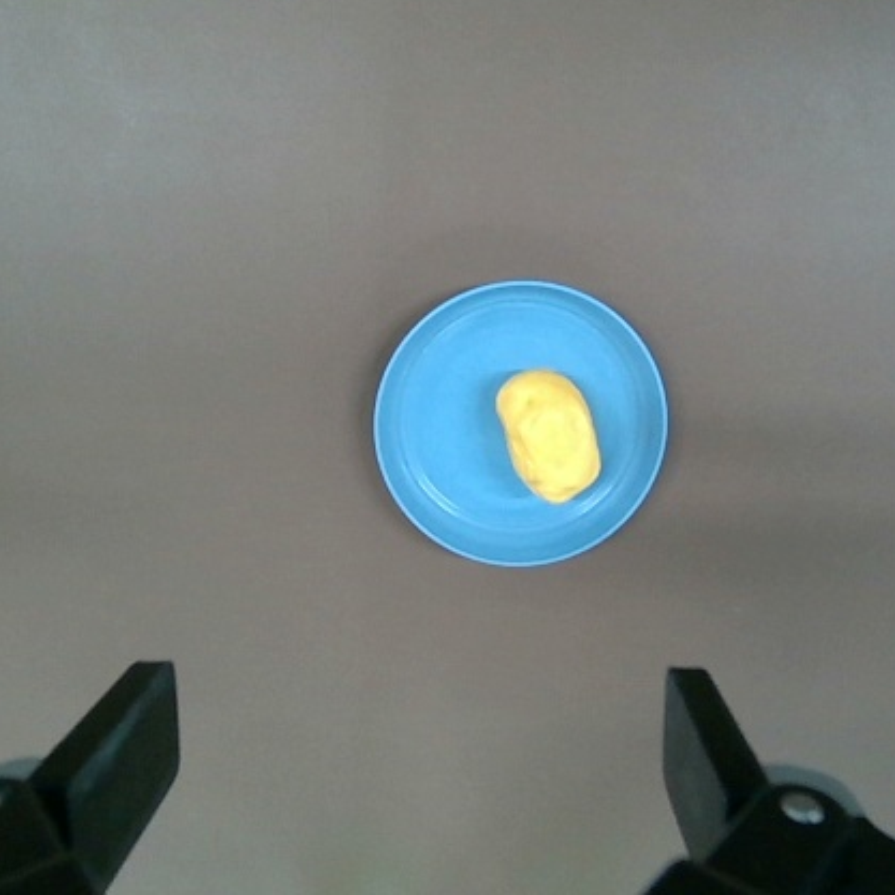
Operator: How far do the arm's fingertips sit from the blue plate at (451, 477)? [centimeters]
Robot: 41.8cm.
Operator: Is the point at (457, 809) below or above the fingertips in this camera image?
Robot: Below.
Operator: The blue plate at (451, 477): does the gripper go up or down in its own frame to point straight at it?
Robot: Down.
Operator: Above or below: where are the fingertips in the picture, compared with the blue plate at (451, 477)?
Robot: Below.
